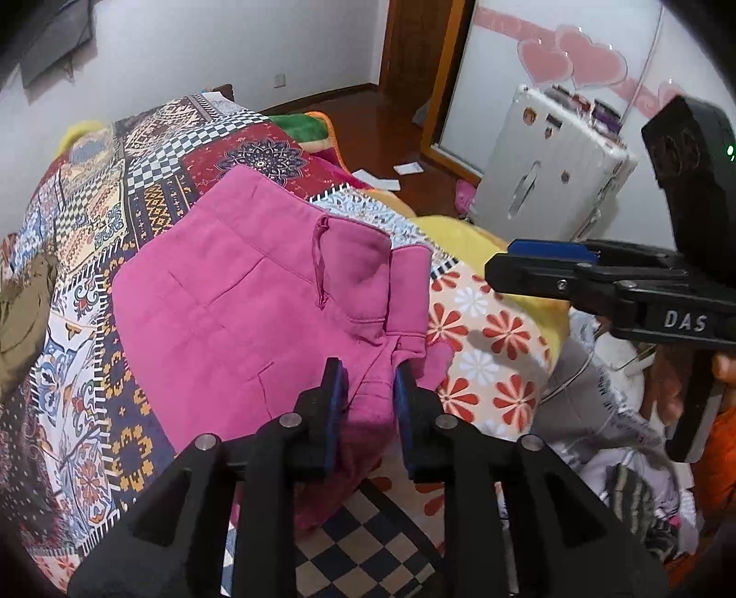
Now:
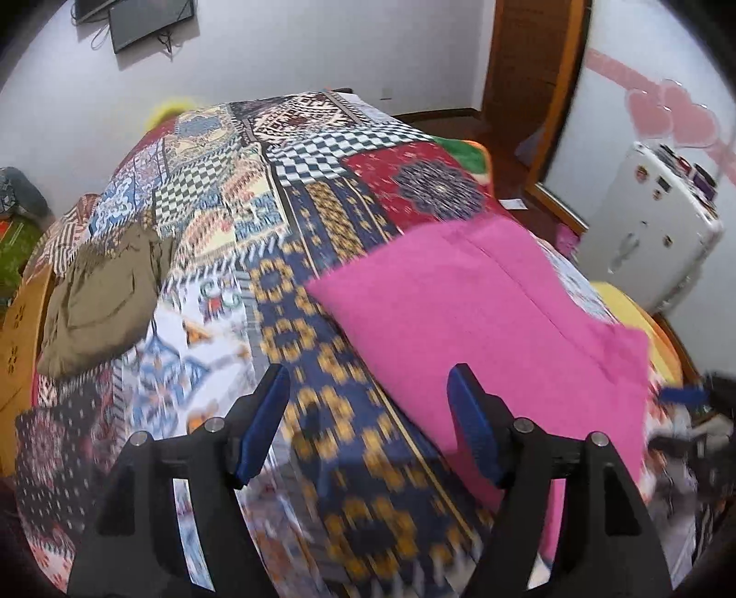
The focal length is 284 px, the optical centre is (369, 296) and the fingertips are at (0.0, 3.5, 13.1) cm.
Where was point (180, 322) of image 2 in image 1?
[64, 324]
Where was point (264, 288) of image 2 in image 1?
[111, 282]
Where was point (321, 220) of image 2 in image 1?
[148, 217]
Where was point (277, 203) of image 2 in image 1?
[121, 211]
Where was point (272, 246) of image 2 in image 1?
[116, 247]
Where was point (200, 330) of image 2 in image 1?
[75, 325]
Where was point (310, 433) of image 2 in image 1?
[113, 381]
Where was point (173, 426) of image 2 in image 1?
[58, 400]
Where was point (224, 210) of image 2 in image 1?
[89, 226]
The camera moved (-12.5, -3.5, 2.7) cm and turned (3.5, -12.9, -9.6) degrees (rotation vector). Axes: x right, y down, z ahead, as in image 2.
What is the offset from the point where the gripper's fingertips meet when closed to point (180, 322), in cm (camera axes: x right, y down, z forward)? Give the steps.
Match in image 1: (64, 324)
Lens distortion: too large to triangulate
Depth: about 21.6 cm
Right of the camera: about -17.2 cm
Down from the camera: about 2.4 cm
Offset = (right, down, depth) - fingertips = (-17.2, 2.4, 21.6) - (0.0, 3.5, 13.1) = (-17.2, -1.1, 8.5) cm
Is that point where the fingertips would close? no
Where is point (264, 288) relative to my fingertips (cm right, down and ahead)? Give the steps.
Match in image 1: (111, 282)
Lens distortion: too large to triangulate
Depth: about 23.7 cm
Right of the camera: about -9.2 cm
Down from the camera: about -0.8 cm
Offset = (right, down, depth) - fingertips = (-9.2, -0.8, 23.7) - (0.0, 3.5, 13.1) = (-9.2, -4.3, 10.6) cm
Is that point where the fingertips would close? no
